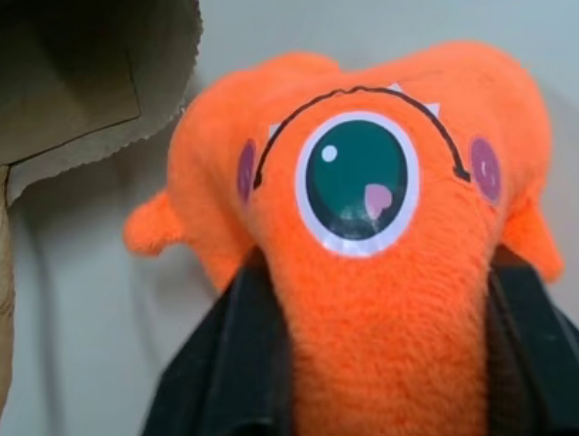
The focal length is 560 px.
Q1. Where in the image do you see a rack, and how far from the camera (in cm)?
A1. No rack in view, so I can't say.

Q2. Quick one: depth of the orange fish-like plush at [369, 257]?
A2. 7.0 centimetres, roughly.

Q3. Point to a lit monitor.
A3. This photo doesn't show any lit monitor.

